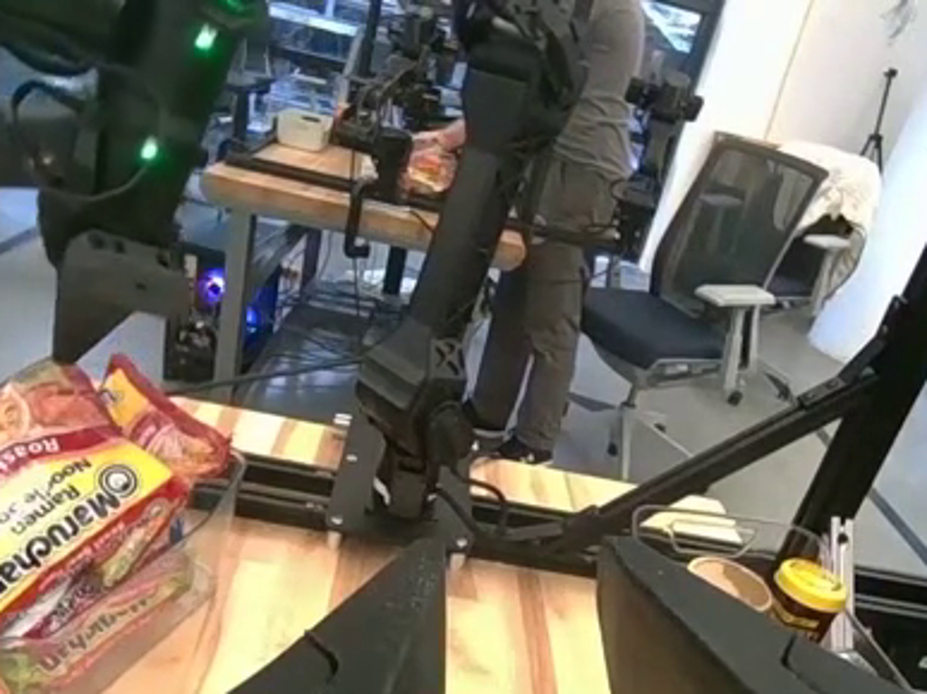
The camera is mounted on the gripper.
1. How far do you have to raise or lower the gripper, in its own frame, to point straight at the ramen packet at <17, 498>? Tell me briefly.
You'd move 0.112 m down.
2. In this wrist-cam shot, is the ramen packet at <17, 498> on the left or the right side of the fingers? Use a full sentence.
In the photo, the ramen packet at <17, 498> is found to the left of the gripper.
